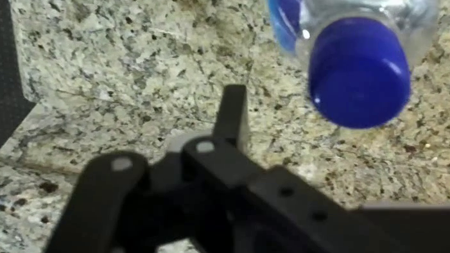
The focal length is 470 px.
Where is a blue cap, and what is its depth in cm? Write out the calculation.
Location: (359, 69)
Endpoints: (359, 17), (359, 128)
Apparent span = 128 - 17 = 111 px
True span ~ 3.3 cm
Depth = focal length * true span / apparent span = 470 * 3.3 / 111 = 14.0 cm
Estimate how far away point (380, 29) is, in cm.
14.1
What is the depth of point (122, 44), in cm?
35.4
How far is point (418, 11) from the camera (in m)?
0.162
